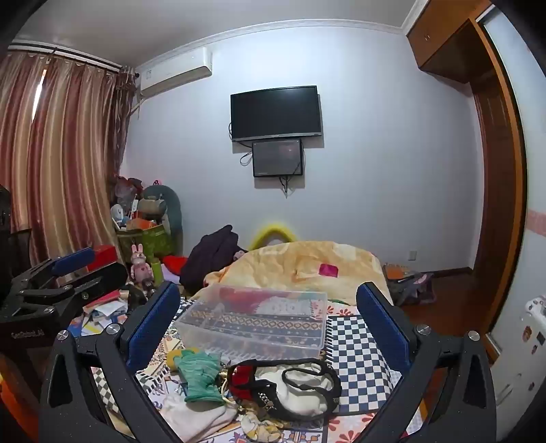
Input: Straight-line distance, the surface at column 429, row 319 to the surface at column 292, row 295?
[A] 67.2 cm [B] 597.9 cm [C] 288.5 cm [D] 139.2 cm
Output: D
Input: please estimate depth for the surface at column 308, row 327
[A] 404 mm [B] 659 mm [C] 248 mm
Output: A
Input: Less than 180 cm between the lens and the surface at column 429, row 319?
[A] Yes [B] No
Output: A
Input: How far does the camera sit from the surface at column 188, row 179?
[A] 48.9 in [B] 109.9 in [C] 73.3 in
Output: C
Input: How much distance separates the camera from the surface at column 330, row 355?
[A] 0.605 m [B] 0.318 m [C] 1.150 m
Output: B
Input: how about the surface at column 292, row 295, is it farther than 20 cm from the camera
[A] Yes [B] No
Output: A
